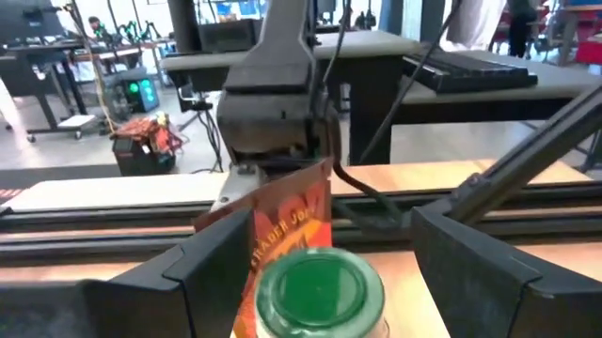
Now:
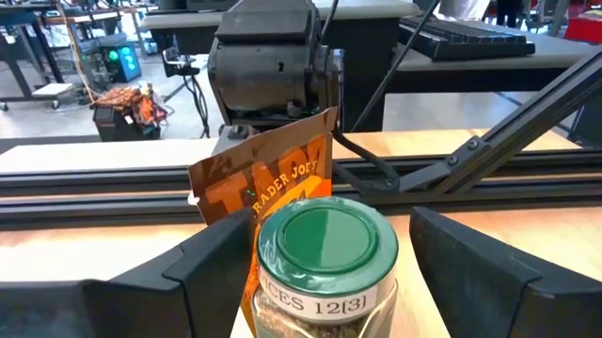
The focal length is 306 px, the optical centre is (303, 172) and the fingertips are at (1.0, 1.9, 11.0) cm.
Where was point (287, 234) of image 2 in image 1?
[283, 286]
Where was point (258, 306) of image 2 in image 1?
out of view
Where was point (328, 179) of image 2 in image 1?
[328, 222]
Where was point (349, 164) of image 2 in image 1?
[351, 200]
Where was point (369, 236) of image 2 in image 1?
[357, 287]
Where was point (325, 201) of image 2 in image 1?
[320, 252]
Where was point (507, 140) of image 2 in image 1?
[508, 176]
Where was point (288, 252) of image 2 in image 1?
[283, 304]
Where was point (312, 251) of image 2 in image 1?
[306, 304]
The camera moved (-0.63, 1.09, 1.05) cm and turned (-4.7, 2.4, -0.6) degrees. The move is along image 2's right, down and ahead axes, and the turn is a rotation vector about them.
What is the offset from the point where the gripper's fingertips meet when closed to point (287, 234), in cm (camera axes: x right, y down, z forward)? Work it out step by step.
In image 1: (283, 286)
Lens distortion: small
With the camera's turn undone = (283, 286) rotated by (4.7, -2.4, 0.6) degrees = (270, 258)
Parallax in y = 258 - 234 = 24 px
Pixels from centre = 258 - 172 = 86 px
Depth = (focal length * move down - pixels from centre * move ahead) / parallax = (306 * 1.09 - 86 * 1.05) / 24 = (333.54 - 90.3) / 24 = 243.24 / 24 = 10.1 cm
Right of the camera = (x - centre x) * depth / focal length = (287 - 303) * 10.1 / 306 = -0.5 cm
Down from the camera = (y - centre y) * depth / focal length = (234 - 172) * 10.1 / 306 = 2.0 cm
From the fingertips = (right, down, depth) - fingertips = (-0.5, 2.0, 10.1) - (1.0, 1.9, 11.0) = (-1.5, 0.1, -0.9) cm
Between the fingers? yes
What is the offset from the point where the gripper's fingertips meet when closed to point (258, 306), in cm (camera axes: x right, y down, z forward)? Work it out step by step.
In image 1: out of view, so can't triangulate
Depth by eye ≈ 9.8 cm
Right of the camera = (x - centre x) * depth / focal length = (258 - 303) * 9.8 / 306 = -1.4 cm
Down from the camera = (y - centre y) * depth / focal length = (306 - 172) * 9.8 / 306 = 4.3 cm
From the fingertips = (right, down, depth) - fingertips = (-1.4, 4.3, 9.8) - (1.0, 1.9, 11.0) = (-2.4, 2.4, -1.2) cm
Between the fingers? no
